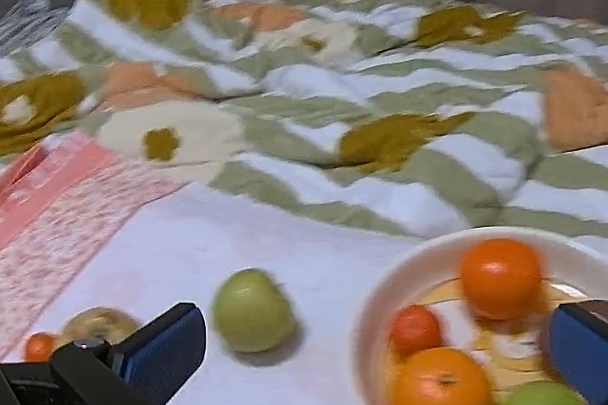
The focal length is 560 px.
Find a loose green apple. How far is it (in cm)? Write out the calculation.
Position in the image: (252, 309)
Edge pixels: (228, 277), (275, 352)
Size in the image = √((275 - 228)² + (352 - 277)²) = 89 px
Physical size ≈ 5.8 cm
Depth = focal length × physical size / size in the image = 560 × 5.8 / 89 = 36.5 cm
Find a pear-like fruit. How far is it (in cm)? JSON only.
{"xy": [94, 323], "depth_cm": 31.4}
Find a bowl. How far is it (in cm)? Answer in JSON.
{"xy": [372, 316], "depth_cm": 35.2}
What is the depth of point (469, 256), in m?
0.36
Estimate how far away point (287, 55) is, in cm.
107.6
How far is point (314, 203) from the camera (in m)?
0.79
